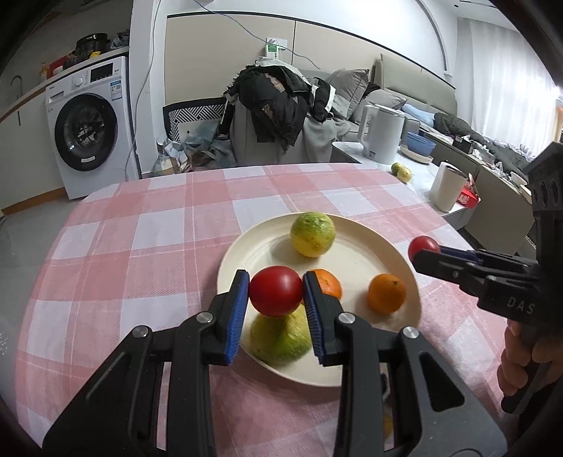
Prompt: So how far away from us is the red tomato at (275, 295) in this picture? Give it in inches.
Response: It's roughly 4.4 inches from the lens.

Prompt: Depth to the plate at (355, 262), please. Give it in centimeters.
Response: I'd say 27.4 centimeters.

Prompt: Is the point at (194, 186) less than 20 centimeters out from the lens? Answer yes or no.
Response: No

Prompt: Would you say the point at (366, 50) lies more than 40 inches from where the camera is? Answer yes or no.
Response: Yes

